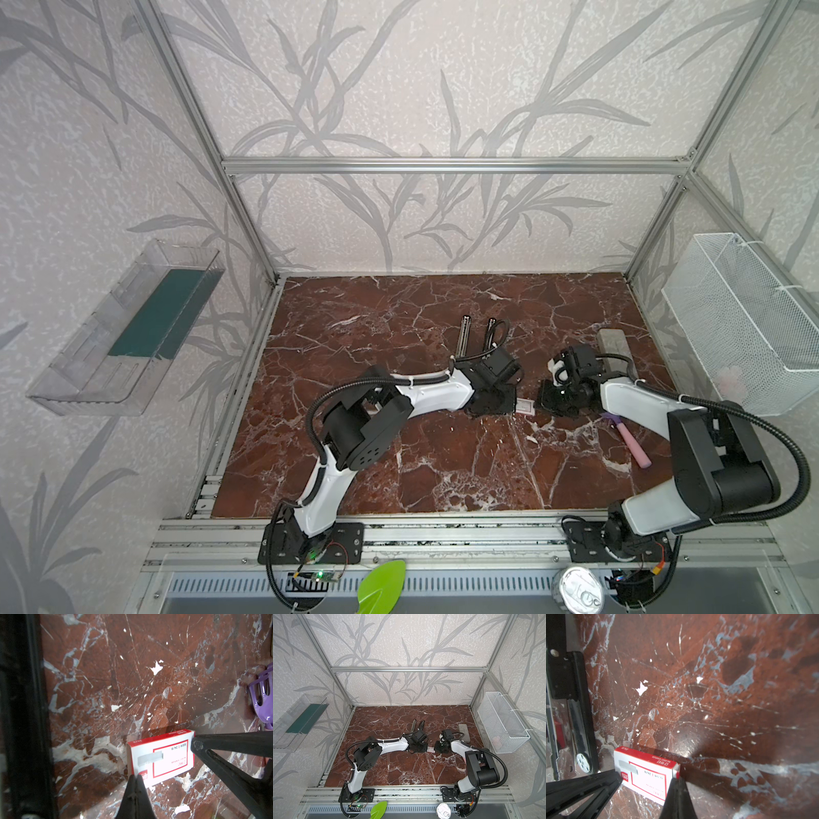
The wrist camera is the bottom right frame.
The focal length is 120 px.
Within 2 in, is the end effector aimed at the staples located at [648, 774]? Yes.
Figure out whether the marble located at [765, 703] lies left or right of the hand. Right.
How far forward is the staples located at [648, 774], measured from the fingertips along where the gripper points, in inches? 0.4 in.
